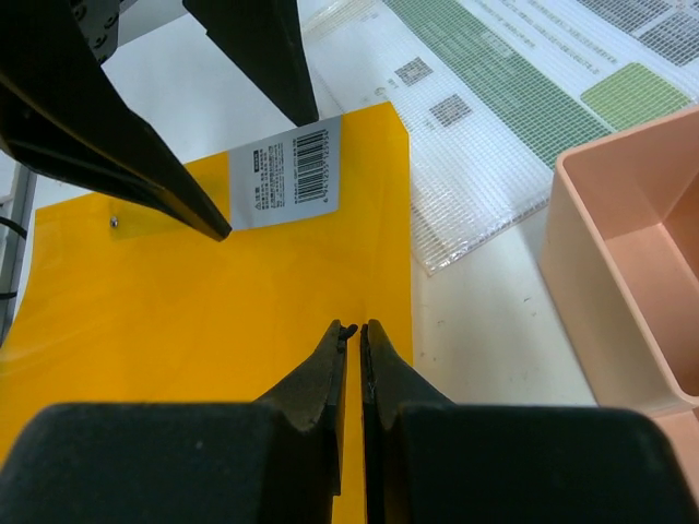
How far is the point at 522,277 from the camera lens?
0.215 metres

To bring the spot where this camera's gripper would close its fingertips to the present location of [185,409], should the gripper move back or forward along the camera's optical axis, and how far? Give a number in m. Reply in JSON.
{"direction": "back", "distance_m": 0.114}

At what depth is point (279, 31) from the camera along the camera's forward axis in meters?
0.168

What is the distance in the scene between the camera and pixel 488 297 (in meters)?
0.217

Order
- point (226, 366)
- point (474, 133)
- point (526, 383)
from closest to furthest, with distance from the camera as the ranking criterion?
point (526, 383)
point (226, 366)
point (474, 133)

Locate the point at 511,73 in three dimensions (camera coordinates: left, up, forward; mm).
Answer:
(-97, 118, 263)

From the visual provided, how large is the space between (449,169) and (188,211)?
15.2 cm

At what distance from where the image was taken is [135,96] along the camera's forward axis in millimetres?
376

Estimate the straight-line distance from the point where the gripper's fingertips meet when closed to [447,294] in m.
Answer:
0.091

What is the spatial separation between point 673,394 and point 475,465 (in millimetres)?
109

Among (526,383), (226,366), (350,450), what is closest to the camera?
(350,450)

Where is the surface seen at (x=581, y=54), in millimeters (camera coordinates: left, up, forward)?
(-135, 126, 253)

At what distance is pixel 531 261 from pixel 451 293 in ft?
0.141

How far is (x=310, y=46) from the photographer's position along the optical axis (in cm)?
32.8

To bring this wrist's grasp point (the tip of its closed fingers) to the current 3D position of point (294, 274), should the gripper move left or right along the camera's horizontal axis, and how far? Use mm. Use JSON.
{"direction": "left", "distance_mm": 27}

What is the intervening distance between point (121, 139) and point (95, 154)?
0.028 meters

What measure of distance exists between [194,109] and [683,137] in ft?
1.062

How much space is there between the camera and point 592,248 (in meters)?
0.130

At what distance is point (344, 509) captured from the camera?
0.580 feet

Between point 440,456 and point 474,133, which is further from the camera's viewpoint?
point 474,133

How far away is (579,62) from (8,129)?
28.0cm

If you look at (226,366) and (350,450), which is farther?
(226,366)

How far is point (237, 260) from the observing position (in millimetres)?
228

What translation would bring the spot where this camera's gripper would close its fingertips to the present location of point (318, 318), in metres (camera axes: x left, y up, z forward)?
(0.015, -0.002, 0.052)

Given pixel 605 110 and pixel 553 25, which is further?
pixel 553 25

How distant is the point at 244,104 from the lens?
32.8 centimetres

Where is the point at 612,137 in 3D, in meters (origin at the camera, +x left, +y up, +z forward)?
(-0.082, 0.041, 0.136)
